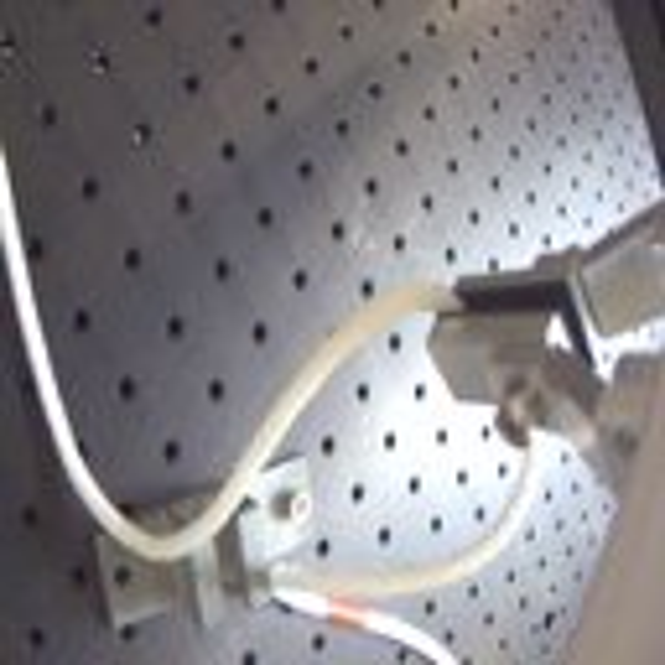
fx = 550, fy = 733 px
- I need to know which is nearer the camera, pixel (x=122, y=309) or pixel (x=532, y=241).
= pixel (x=122, y=309)
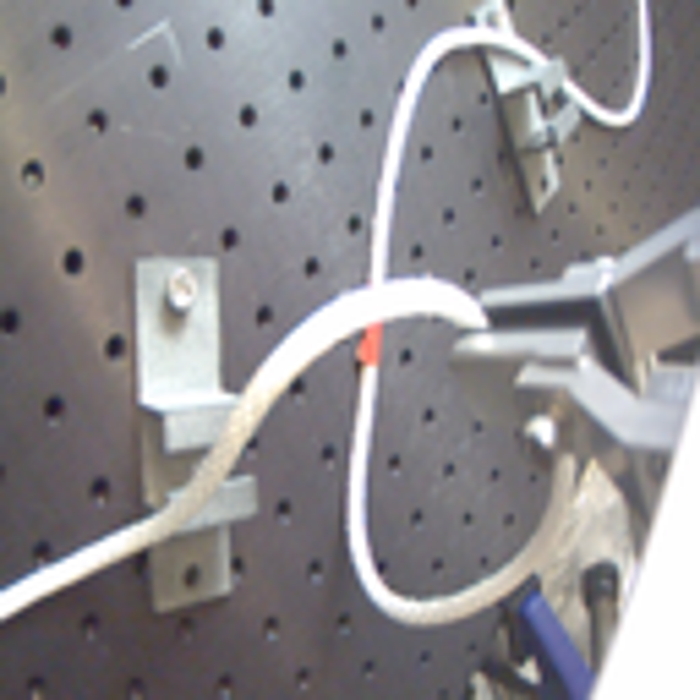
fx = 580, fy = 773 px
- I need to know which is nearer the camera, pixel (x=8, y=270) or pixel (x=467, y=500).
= pixel (x=8, y=270)
